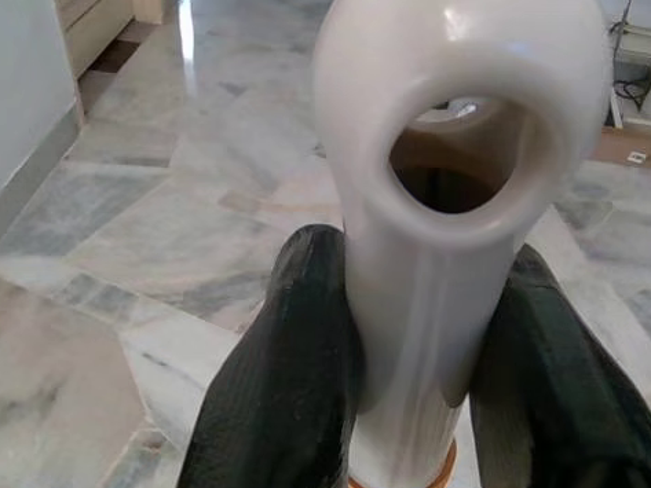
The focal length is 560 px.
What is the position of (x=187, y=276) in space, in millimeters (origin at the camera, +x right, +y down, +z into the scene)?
(-258, 63, 1079)

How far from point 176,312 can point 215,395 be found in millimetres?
992

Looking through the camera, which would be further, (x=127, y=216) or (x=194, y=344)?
(x=127, y=216)

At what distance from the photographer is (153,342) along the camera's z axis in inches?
38.07

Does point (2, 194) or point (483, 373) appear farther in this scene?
point (2, 194)

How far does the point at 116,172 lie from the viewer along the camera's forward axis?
1.283 m

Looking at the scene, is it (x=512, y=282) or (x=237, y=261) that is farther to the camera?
(x=237, y=261)

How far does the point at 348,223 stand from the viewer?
0.069m

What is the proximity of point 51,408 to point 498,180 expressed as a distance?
96.1cm

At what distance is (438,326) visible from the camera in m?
0.070

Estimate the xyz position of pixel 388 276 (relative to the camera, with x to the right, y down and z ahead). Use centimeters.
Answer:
(0.8, 0.4, 6.6)

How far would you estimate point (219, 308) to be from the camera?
1032mm

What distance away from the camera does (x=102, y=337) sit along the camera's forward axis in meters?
0.970

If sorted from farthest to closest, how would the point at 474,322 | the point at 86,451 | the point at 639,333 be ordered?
the point at 639,333
the point at 86,451
the point at 474,322

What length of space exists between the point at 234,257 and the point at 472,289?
108.0cm

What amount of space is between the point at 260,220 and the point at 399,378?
1146 millimetres

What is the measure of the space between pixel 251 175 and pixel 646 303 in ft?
3.038

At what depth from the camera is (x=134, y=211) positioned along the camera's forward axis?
119.9 centimetres

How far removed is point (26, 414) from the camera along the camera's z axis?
2.876 feet

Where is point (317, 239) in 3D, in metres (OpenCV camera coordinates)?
(-0.001, -0.001, 0.088)

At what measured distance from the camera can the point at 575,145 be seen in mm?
59

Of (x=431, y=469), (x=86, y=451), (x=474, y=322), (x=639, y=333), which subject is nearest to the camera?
(x=474, y=322)

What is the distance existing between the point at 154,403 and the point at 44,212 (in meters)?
0.516
